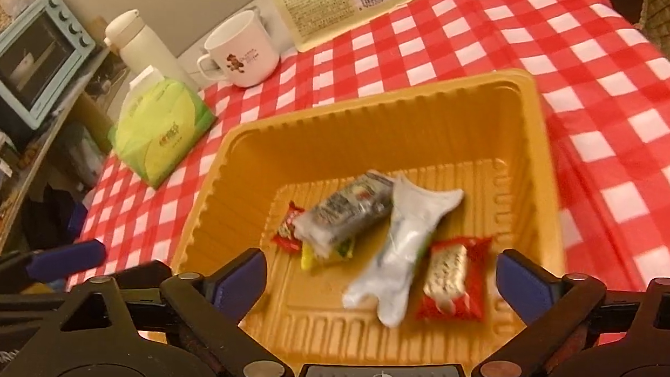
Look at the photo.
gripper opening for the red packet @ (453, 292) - 37 millimeters
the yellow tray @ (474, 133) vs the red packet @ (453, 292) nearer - The red packet
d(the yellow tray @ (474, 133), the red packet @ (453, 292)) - 127 millimeters
